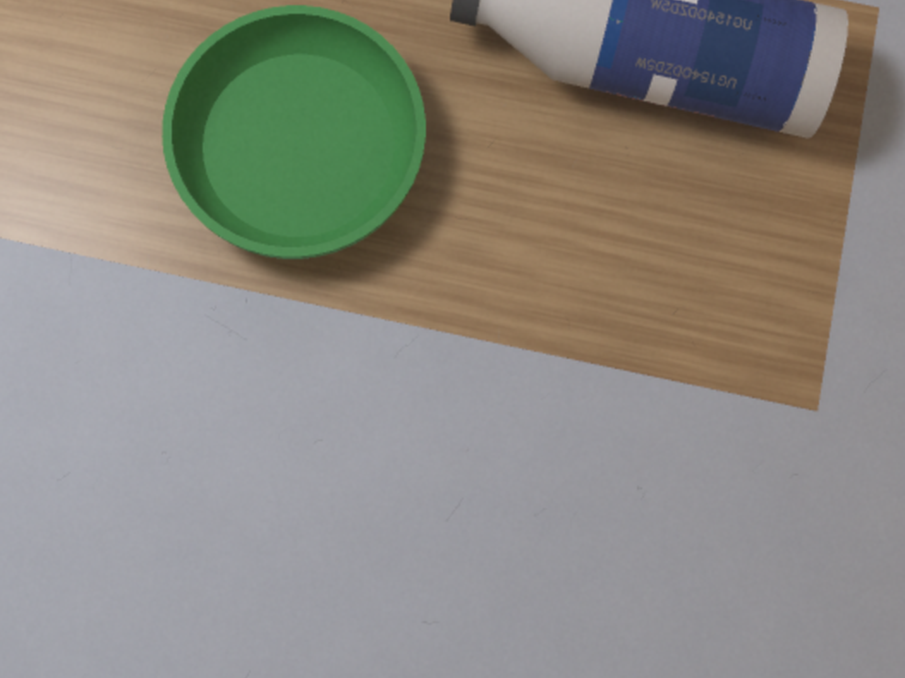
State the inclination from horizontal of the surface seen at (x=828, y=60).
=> About 12 degrees.
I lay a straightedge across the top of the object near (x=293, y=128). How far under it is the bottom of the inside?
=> About 25 millimetres.
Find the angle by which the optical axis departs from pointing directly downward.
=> About 10 degrees.
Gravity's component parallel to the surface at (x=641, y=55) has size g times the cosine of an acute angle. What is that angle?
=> About 47 degrees.
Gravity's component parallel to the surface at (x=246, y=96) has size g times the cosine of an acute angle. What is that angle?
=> About 90 degrees.
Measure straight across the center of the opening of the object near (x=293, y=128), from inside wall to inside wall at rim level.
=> About 119 millimetres.
